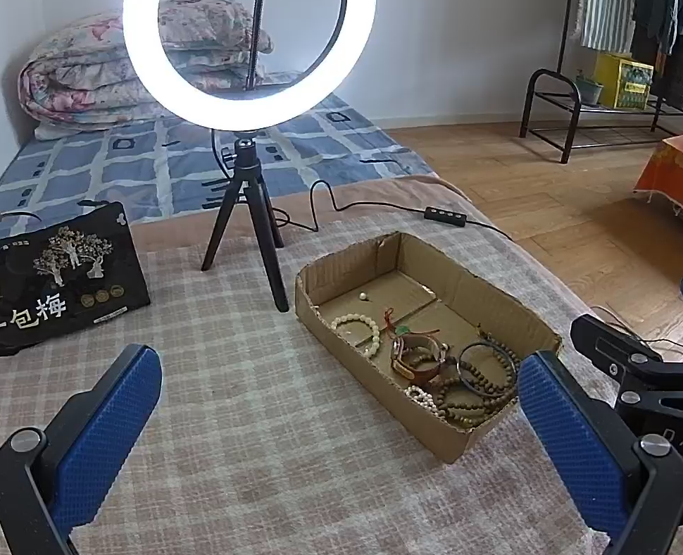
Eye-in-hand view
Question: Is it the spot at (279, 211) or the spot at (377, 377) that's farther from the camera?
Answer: the spot at (279, 211)

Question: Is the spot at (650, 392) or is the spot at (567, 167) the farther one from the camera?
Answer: the spot at (567, 167)

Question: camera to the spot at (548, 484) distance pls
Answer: 338 mm

